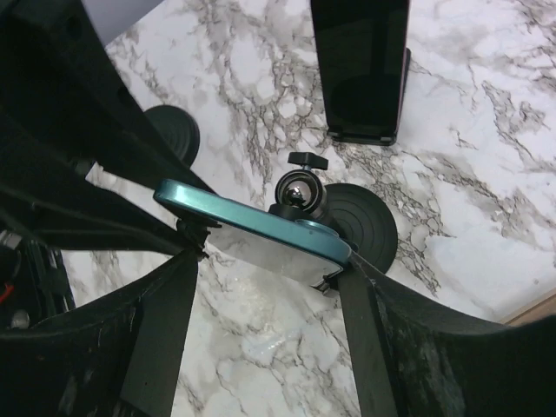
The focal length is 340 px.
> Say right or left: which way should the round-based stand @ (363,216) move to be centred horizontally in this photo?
left
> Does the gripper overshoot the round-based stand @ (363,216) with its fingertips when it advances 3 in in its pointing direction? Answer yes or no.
no
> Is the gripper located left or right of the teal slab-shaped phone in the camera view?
left
